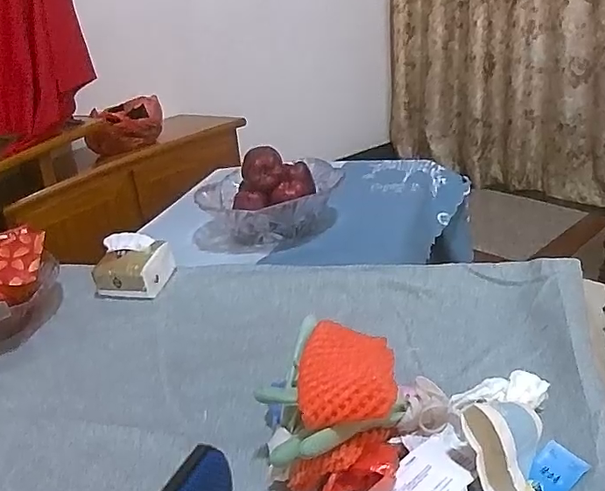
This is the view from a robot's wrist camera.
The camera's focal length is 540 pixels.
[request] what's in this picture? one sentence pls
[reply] An indoor room with cloth-covered tables holding a bowl of fruit, a tissue box and a pile of mixed wrappers and other bits, with a wooden cabinet and a curtain behind.
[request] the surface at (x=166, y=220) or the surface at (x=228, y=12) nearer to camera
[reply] The surface at (x=166, y=220).
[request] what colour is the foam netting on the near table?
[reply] The foam netting is bright orange.
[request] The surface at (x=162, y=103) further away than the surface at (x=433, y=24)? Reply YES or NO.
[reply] NO.
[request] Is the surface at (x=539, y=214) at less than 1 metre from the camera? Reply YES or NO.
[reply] NO.
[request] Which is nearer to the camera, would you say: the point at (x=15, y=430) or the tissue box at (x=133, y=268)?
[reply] The point at (x=15, y=430).
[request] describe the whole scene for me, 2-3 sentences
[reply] The near surface has a grey cloth with a tissue box on the left and a messy pile of netting, paper and packaging on the right. Behind it, a clear bowl of round fruit sits on a surface with a light blue cover. At the back there's a wooden cabinet with a red bag on it, a plain pale wall and a patterned curtain.
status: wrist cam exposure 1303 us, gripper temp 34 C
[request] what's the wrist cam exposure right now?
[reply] 1303 us
